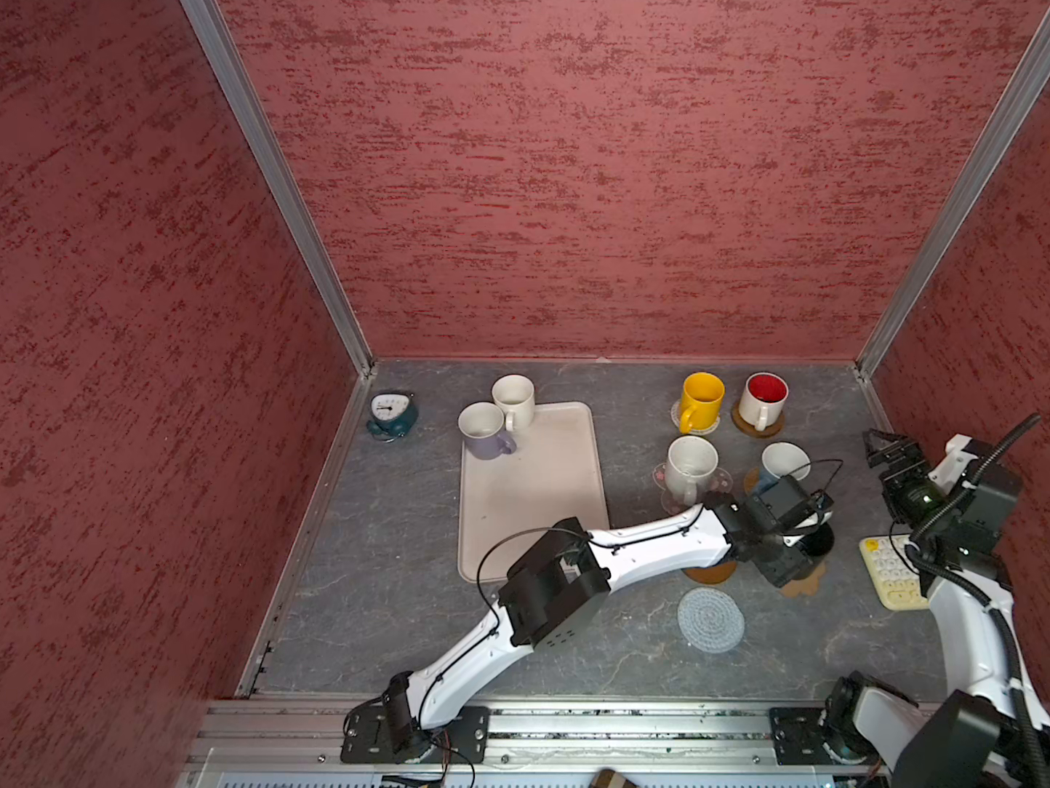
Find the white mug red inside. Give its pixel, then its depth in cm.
(765, 394), 109.1 cm
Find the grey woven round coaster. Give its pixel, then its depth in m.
(709, 621), 0.862 m
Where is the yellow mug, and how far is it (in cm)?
(702, 393), 109.0 cm
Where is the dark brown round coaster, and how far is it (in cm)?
(736, 418), 112.5 cm
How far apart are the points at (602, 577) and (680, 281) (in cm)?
72.6
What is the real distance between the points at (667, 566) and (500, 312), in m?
0.742
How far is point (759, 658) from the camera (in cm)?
83.2
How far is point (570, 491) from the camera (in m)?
1.019
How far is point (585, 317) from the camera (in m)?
1.171
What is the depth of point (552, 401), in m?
1.181
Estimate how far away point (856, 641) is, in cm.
84.5
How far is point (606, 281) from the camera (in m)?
1.093
